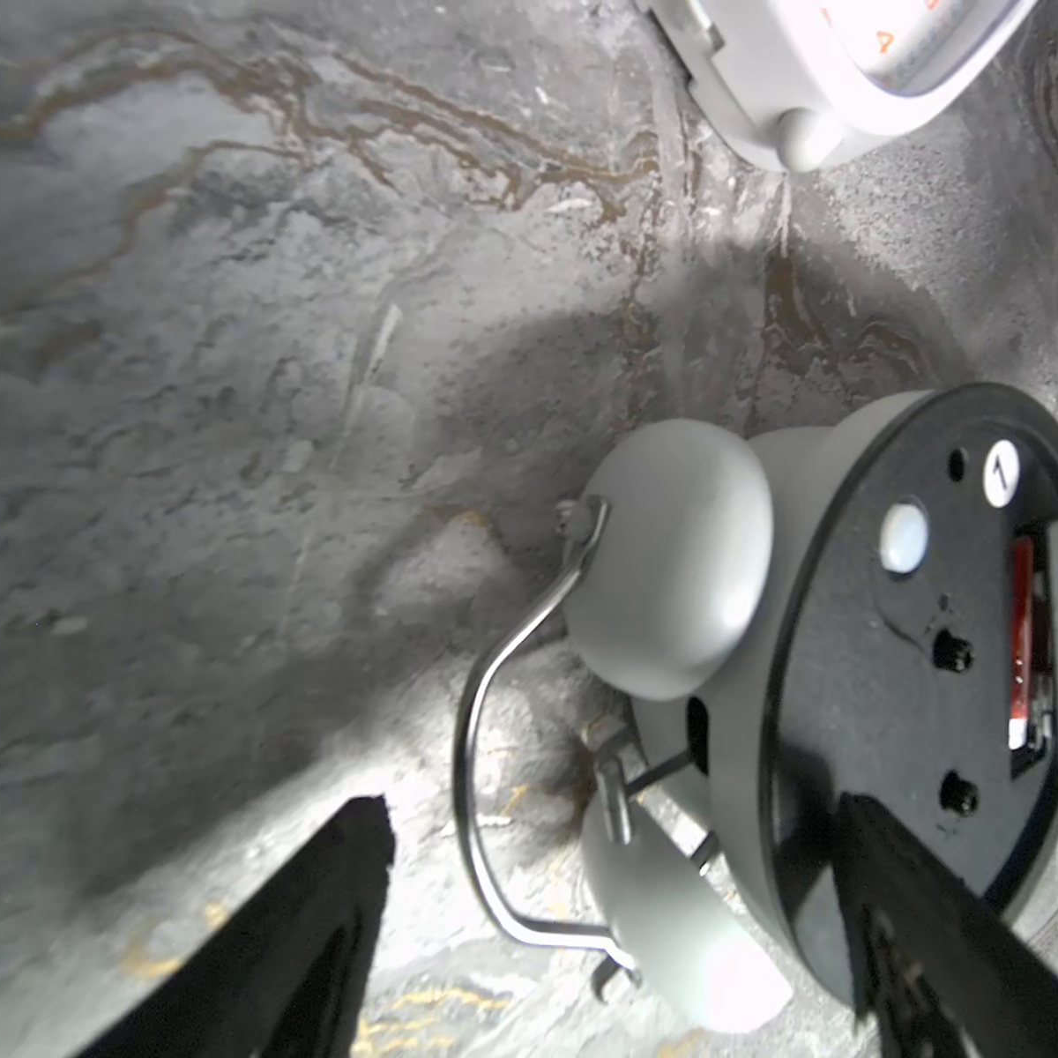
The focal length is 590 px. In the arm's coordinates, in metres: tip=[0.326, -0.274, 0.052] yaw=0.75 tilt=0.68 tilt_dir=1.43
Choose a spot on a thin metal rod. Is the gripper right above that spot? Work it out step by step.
Thin metal rod: at (532, 931)
Going straight down, the gripper lands at: (521, 740)
Gap right in the image ≈ -0.003 m
Gap up in the image ≈ -0.031 m
Image right, in the arm's axes = (cos(yaw), sin(yaw)) = (cos(0.75), sin(0.75)) = (0.732, 0.682)
Image up, in the arm's axes = (-sin(yaw), cos(yaw)) = (-0.682, 0.732)
Move = gap right × image right + gap up × image up = -0.003 × (0.732, 0.682) + (-0.031) × (-0.682, 0.732) = (0.019, -0.025) m
Goal = tip + move = (0.326, -0.274) + (0.019, -0.025) = (0.345, -0.299) m
Distance to move = √(0.019² + (-0.025)²) = 0.031 m
Lined up (within 0.02 m)? 0.031 ≥ 0.02, so no
